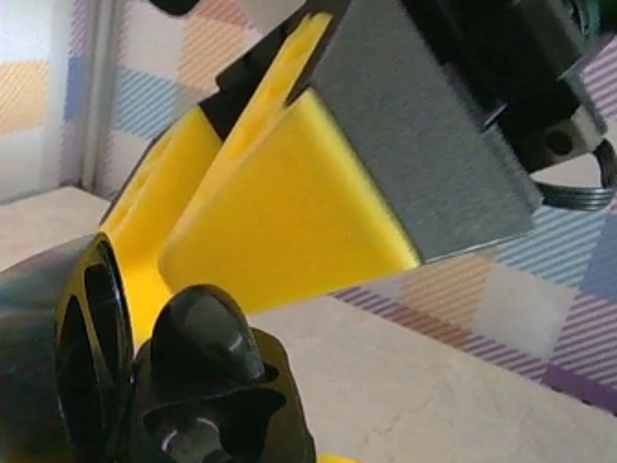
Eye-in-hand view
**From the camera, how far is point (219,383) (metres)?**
Its depth is about 0.084 metres.

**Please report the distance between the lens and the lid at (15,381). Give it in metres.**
The depth is 0.064 metres.

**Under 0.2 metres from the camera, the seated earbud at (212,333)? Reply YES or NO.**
YES.

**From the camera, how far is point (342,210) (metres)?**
About 0.116 metres.

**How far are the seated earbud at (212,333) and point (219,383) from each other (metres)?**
approx 0.006 metres

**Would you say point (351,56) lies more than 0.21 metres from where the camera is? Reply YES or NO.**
NO.

